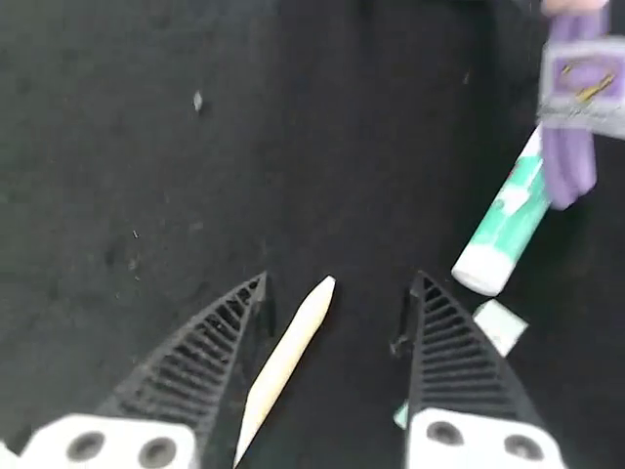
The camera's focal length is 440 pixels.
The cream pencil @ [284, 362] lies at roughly eighteen centimetres from the camera.
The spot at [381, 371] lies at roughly nineteen centimetres from the camera.
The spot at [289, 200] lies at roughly twenty-two centimetres from the camera.
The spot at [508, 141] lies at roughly twenty-one centimetres from the camera.
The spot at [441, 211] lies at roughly twenty centimetres from the camera.
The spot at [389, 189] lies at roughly twenty-one centimetres from the camera.
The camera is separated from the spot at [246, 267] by twenty-one centimetres.
